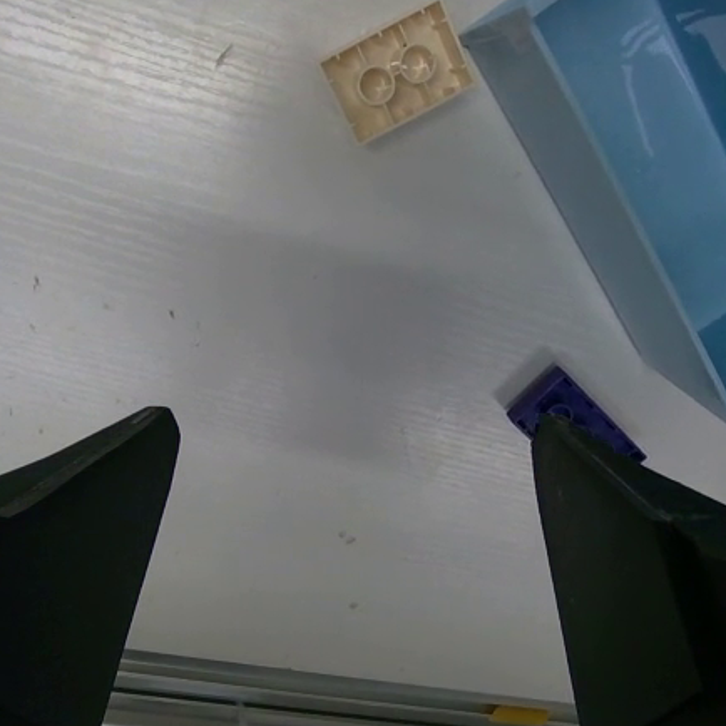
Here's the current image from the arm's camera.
Operator: Does reaching the tan lego at <397, 74> with the camera take a longer move than reaching the metal rail at <340, 700>?
A. no
B. yes
Robot: A
Operator: When rendering a z-buffer whose values increase with distance from the camera, which has the smaller value, the tan lego at <397, 74> or the metal rail at <340, 700>?
A. the metal rail
B. the tan lego
Robot: B
Operator: Turn the image a quarter turn anticlockwise: which of the metal rail at <340, 700> or the tan lego at <397, 74> is then nearer the left-hand edge?
A. the metal rail
B. the tan lego
Robot: B
